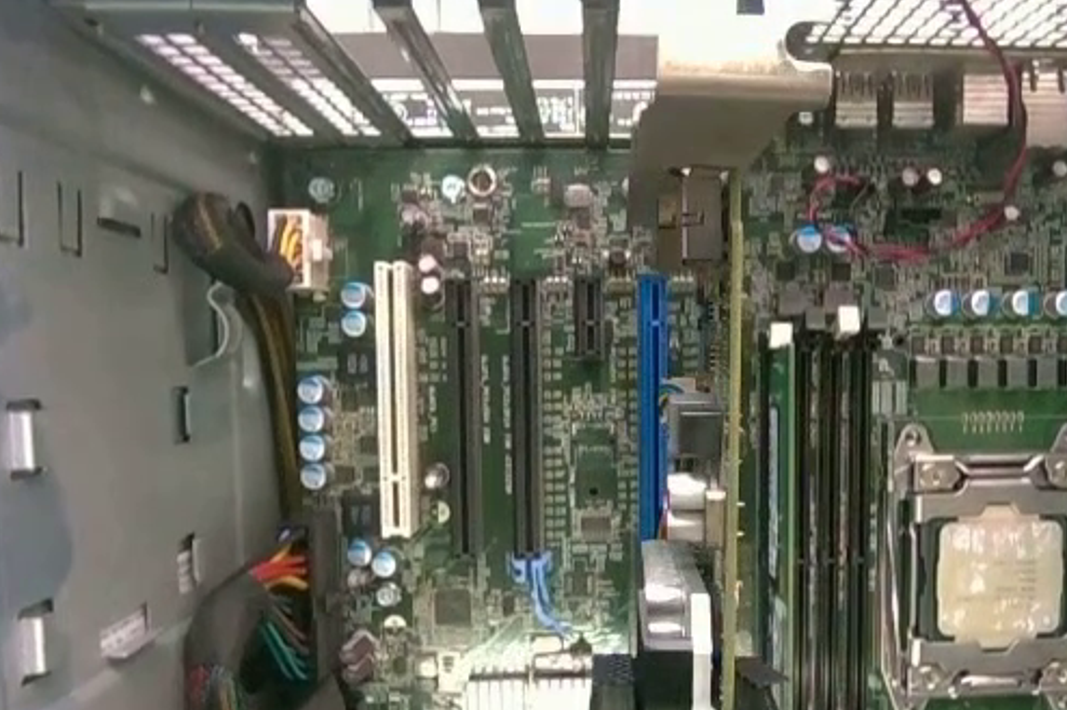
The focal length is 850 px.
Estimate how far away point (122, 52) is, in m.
0.183
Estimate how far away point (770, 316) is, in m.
0.281
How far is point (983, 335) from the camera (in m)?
0.284
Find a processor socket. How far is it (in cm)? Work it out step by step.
Position in the image: (990, 598)
Edge pixels: (989, 455), (992, 694)
Size in pixels = √((992 − 989)² + (694 − 455)²) = 239 px
Real size ≈ 8.2 cm
Distance from the camera = focal length × real size / size in pixels = 850 × 8.2 / 239 = 29.2 cm
